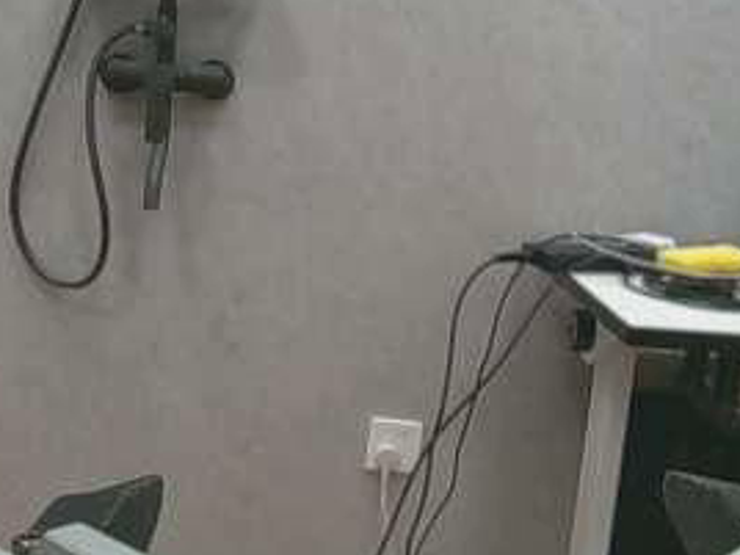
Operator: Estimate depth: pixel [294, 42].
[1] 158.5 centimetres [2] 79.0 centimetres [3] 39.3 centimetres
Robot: 1
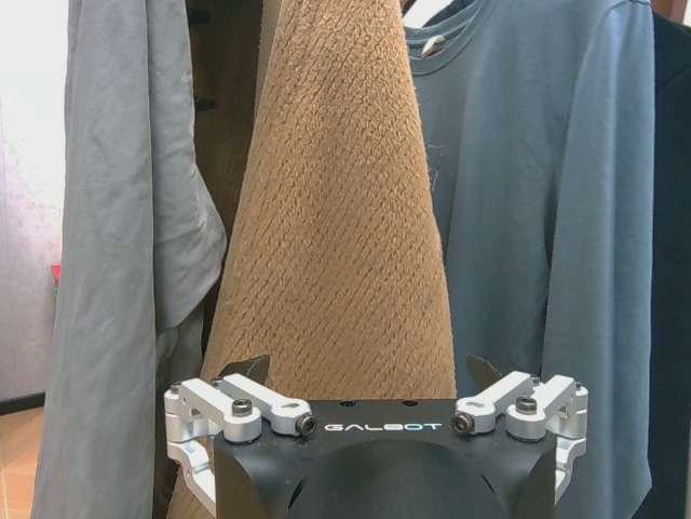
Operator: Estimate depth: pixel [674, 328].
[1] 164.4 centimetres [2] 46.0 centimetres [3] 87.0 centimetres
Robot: 2
